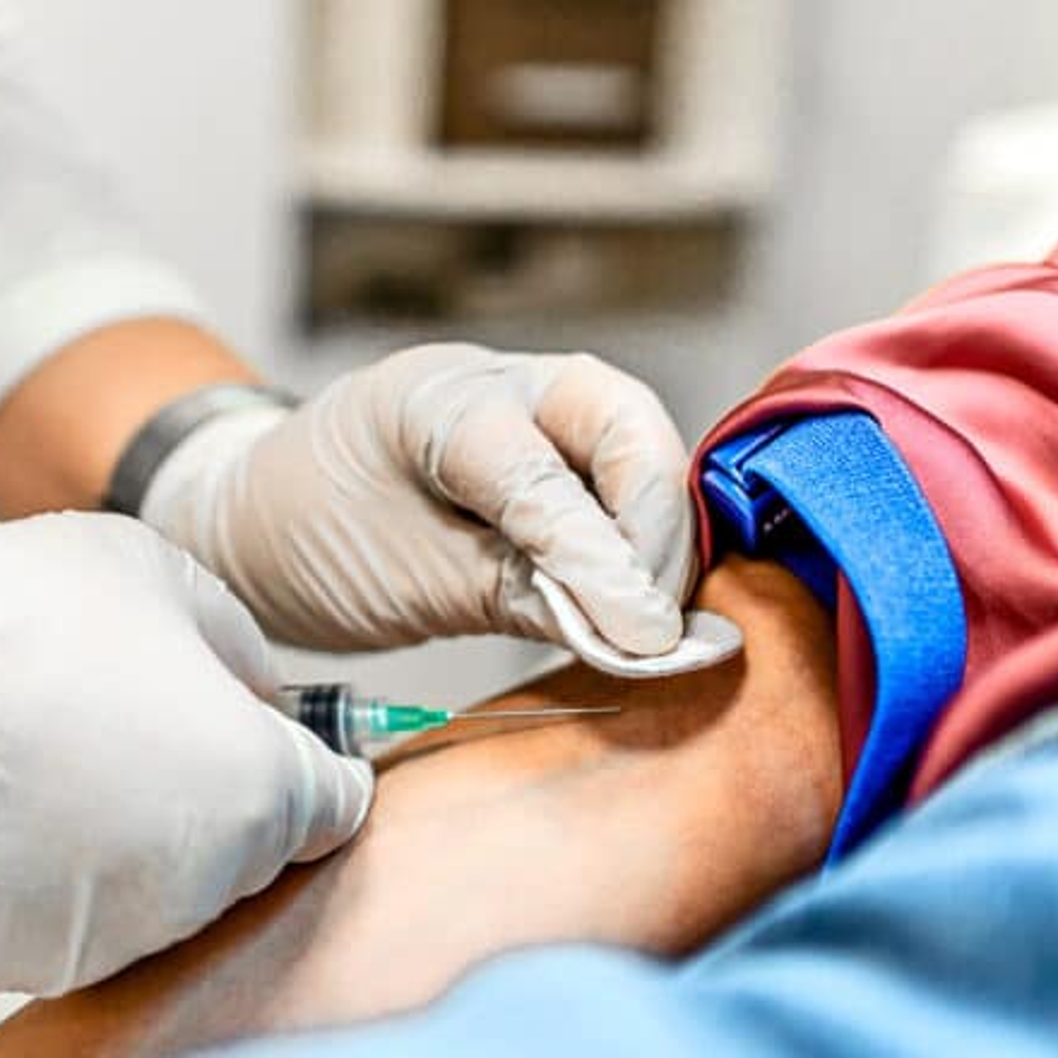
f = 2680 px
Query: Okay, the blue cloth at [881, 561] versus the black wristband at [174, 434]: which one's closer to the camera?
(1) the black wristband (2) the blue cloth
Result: (2)
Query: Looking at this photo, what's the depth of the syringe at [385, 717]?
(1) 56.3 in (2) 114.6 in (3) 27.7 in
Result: (3)
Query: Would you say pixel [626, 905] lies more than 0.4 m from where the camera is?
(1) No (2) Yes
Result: (2)
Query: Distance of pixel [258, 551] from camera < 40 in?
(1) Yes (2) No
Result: (1)
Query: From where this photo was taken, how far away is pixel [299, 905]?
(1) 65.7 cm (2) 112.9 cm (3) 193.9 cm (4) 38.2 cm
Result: (1)
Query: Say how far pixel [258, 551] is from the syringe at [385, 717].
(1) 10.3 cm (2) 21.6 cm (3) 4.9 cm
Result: (1)
